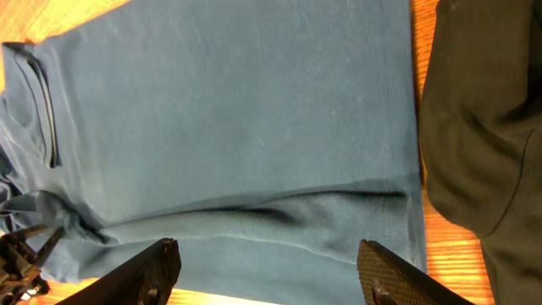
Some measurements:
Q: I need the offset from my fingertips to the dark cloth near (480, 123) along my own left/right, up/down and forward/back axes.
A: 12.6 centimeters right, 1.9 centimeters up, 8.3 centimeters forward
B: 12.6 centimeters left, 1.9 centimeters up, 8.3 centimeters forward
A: A: 12.6 centimeters right, 1.9 centimeters up, 8.3 centimeters forward
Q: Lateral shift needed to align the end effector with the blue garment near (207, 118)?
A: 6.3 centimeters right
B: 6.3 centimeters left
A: B: 6.3 centimeters left
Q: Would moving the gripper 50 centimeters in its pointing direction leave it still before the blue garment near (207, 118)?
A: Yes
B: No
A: B: No
